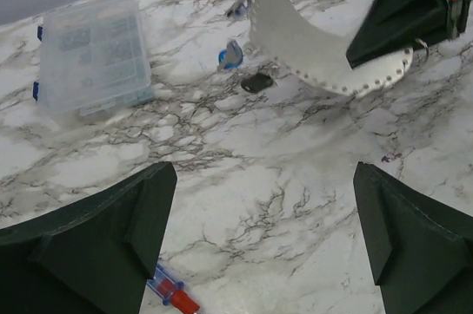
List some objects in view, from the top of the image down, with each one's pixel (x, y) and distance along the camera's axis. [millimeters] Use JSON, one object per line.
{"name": "small blue gray part", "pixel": [230, 57], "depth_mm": 477}
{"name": "small black part", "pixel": [257, 82], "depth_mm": 461}

